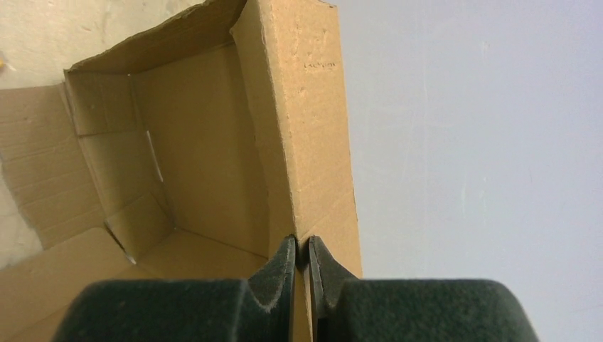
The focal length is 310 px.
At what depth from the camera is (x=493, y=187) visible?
1.217ft

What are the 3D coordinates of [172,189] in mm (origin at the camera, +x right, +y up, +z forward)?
(-154, -16, 352)

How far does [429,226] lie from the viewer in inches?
16.67

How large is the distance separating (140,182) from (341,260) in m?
0.271

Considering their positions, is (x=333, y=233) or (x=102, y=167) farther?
(x=102, y=167)

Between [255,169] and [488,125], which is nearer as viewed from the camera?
[255,169]

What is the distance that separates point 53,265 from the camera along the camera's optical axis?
0.286 meters

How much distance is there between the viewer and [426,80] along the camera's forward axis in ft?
1.303

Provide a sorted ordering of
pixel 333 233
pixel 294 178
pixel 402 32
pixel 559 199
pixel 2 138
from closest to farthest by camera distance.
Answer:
pixel 294 178, pixel 333 233, pixel 2 138, pixel 559 199, pixel 402 32

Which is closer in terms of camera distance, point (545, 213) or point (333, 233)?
point (333, 233)

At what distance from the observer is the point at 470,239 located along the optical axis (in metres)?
0.395

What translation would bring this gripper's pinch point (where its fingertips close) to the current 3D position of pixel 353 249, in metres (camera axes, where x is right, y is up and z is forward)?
(0.029, -0.018, 0.034)

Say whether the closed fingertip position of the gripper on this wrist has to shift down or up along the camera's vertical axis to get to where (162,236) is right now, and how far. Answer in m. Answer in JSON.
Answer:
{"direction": "down", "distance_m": 0.046}

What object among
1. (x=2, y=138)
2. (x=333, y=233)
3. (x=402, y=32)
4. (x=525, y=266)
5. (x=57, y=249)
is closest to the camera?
(x=333, y=233)

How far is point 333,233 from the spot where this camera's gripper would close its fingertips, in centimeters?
2.2

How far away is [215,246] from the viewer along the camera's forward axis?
326 mm

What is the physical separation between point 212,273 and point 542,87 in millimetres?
395

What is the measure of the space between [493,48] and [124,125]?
41.8cm

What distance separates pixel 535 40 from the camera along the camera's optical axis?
32.8 centimetres

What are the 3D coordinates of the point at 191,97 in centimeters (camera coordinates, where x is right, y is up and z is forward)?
(-10.2, 6.8, 27.1)

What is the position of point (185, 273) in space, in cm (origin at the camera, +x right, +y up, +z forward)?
(-12.0, -9.6, 30.2)

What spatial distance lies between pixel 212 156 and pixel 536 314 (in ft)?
1.366

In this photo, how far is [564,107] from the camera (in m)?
0.325

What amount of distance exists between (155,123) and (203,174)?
81mm

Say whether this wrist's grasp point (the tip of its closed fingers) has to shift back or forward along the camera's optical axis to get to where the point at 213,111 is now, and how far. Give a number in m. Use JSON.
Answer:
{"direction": "forward", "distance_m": 0.111}

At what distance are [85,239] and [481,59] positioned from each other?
0.474m

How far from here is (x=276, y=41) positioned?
0.394ft
